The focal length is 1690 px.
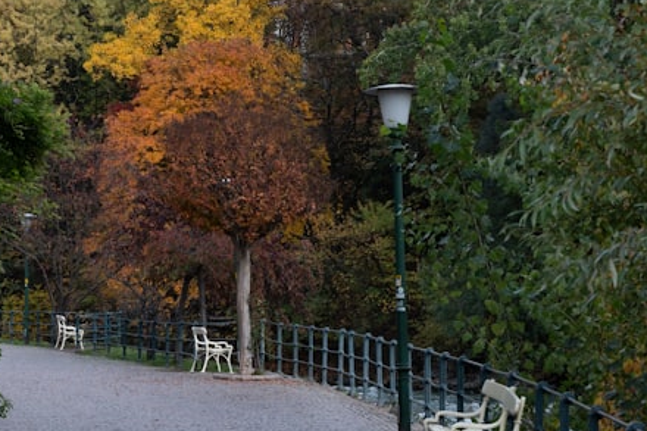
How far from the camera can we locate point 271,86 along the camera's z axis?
41.8 meters

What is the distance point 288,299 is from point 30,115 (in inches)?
856

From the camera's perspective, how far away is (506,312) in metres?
18.0

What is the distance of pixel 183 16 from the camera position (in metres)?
47.6

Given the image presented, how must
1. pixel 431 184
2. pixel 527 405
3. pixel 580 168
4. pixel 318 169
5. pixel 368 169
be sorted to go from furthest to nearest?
pixel 368 169
pixel 318 169
pixel 431 184
pixel 527 405
pixel 580 168

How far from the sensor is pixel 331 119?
4519 cm

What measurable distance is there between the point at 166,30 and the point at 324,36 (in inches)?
211

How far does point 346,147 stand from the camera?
4481 centimetres

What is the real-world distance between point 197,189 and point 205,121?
1.47 metres

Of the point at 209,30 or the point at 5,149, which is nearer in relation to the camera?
the point at 5,149

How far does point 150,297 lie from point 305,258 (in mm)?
6632

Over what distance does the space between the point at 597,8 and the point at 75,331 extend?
30.6m

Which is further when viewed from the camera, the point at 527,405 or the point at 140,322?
the point at 140,322

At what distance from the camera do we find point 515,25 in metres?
24.9

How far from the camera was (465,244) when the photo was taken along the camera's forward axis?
18.2 meters

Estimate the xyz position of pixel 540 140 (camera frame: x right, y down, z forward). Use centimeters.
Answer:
(118, -41, 922)

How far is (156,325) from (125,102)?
10.8 m

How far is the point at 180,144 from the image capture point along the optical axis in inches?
1317

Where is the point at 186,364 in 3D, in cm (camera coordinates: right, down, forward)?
(-300, 324, 3668)

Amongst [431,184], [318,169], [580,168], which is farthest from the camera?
[318,169]

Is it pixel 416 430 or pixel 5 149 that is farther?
pixel 416 430

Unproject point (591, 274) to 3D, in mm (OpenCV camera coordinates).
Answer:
(1334, 293, 8410)

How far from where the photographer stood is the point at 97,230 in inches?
1729
